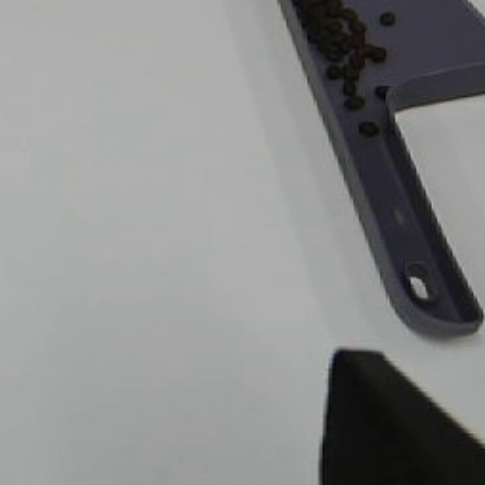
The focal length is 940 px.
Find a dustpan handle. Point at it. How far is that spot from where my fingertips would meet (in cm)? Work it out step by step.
Where the fingertips would meet: at (148, 419), depth ≈ 12.1 cm
Dustpan handle: at (421, 260), depth ≈ 42.8 cm
Forward = object depth - fingertip depth = 42.8 - 12.1 = 30.7 cm
Right of the fingertips ≈ 12.3 cm
Down from the fingertips ≈ 0.8 cm
Distance = √(forward² + right² + down²) = √(30.7² + 12.3² + 0.8²) = 33.1 cm
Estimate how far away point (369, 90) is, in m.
0.510
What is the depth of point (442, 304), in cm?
41.0
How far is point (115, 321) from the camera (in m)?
0.433
